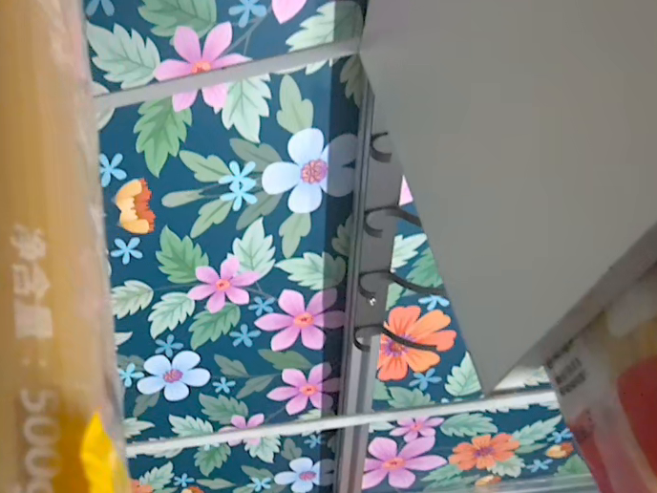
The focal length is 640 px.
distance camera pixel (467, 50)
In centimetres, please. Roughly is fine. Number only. 30
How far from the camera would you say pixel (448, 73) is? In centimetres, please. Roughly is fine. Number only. 31
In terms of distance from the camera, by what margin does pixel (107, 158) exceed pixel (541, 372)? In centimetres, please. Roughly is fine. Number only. 26
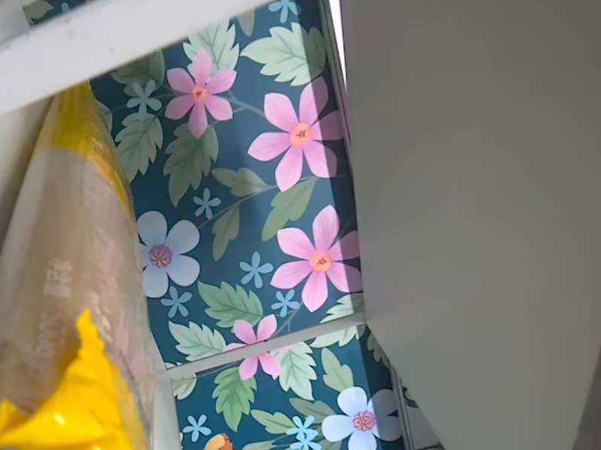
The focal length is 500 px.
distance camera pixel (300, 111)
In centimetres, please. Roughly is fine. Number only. 54
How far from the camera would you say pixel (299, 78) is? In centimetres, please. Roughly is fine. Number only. 53
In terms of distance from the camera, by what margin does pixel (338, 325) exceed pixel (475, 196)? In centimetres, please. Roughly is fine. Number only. 19
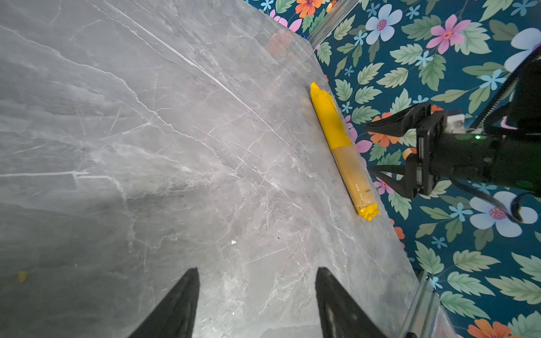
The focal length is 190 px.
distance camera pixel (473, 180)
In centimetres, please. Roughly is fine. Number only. 23
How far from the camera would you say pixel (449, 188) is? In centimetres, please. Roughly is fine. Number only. 45
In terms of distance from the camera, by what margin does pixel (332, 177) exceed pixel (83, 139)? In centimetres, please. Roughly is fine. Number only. 22
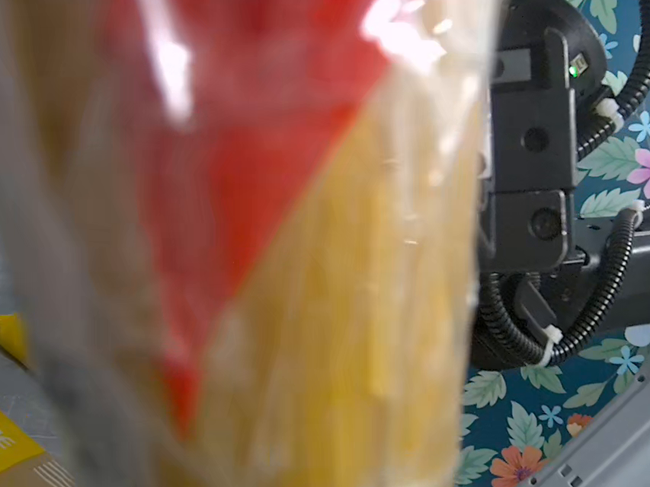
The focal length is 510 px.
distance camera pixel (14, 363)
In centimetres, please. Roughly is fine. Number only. 49
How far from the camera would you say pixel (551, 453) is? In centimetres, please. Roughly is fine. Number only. 71
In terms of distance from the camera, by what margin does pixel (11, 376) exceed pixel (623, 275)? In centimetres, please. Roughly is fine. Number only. 21
